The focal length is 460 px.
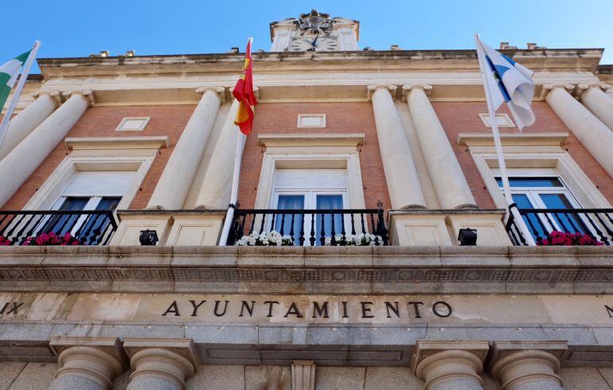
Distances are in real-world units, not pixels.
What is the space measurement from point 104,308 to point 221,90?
753 cm

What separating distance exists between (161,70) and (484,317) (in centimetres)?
1114

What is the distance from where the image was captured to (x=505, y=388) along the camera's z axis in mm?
5305

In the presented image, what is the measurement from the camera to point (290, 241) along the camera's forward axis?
6.84 meters

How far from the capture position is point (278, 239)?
6875 millimetres

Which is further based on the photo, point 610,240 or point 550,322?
point 610,240

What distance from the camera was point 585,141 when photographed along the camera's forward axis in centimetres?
1032

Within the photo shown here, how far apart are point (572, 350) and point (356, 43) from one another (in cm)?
1314

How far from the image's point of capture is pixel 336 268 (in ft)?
20.1

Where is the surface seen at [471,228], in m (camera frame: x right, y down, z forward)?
(2.62, 0.52, 7.22)

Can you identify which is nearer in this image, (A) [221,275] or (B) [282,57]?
(A) [221,275]

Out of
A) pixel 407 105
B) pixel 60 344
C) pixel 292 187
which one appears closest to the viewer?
pixel 60 344

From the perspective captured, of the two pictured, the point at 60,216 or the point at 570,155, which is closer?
the point at 60,216

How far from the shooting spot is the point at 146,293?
6289 mm

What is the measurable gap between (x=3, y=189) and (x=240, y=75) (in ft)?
21.7

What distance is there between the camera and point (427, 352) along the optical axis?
17.8ft

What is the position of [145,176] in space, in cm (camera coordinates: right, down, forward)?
(-345, -40, 974)

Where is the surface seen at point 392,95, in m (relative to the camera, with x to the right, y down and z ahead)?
(2.29, -2.65, 12.16)

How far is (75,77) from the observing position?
13219mm

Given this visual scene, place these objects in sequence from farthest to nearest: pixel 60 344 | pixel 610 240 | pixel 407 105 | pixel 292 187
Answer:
pixel 407 105
pixel 292 187
pixel 610 240
pixel 60 344

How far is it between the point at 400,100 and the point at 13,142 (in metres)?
9.49

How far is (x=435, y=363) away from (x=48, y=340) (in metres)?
4.75

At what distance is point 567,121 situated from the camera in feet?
36.3
